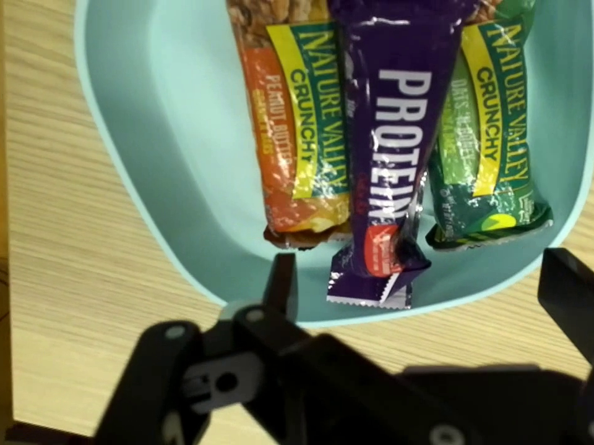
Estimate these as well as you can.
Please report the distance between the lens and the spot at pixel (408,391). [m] 0.077 meters
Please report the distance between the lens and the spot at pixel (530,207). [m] 0.182 meters
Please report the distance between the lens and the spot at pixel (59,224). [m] 0.246 meters
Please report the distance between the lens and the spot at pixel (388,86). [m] 0.151 meters
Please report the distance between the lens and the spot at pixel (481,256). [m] 0.211 meters
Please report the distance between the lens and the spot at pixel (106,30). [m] 0.172 meters
